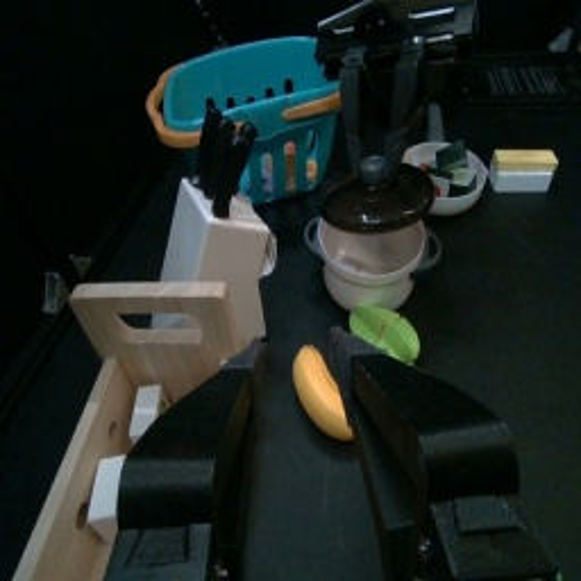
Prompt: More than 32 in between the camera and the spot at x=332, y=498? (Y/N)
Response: N

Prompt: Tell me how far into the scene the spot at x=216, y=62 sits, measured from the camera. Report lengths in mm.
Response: Roughly 632 mm.

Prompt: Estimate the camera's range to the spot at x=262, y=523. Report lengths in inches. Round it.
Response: Somewhere near 13 in.

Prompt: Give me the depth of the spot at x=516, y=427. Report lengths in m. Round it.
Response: It's roughly 0.35 m from the lens.

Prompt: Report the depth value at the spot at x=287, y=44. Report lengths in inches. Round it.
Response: About 25 in from the camera.

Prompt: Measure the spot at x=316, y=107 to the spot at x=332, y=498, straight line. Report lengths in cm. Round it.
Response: 37 cm or so.

